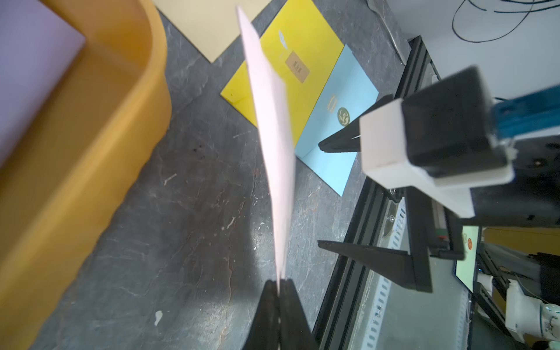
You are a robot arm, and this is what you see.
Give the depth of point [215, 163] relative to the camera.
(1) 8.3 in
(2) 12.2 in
(1)
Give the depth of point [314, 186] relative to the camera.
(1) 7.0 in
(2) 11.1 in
(2)
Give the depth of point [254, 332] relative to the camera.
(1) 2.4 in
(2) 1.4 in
(1)
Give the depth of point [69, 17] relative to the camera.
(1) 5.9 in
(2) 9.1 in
(1)
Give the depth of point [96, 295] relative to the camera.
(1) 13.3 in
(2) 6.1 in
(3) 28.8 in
(2)
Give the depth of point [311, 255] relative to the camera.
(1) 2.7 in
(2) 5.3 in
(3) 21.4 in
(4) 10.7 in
(4)
